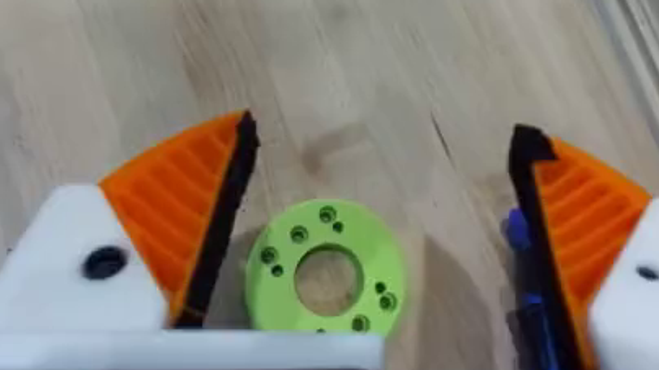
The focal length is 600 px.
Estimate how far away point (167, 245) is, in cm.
15.9
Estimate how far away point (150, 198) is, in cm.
17.0
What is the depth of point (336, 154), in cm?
36.6
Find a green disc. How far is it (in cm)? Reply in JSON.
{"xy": [325, 282], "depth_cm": 33.4}
